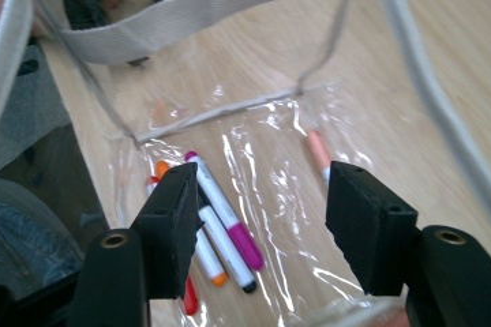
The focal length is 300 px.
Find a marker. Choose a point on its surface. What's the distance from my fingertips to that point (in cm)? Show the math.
Where the fingertips would meet: at (261, 180), depth ≈ 11.2 cm
Marker: at (237, 232), depth ≈ 27.9 cm
Ahead = object depth − fingertip depth = 27.9 − 11.2 = 16.7 cm
Right of the fingertips ≈ -0.9 cm
Down from the fingertips ≈ 5.8 cm
Straight-line distance = √(ahead² + right² + down²) = √(16.7² + (-0.9)² + 5.8²) = 17.7 cm
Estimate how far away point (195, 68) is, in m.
0.36
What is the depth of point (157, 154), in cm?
31.9
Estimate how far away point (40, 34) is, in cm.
35.4
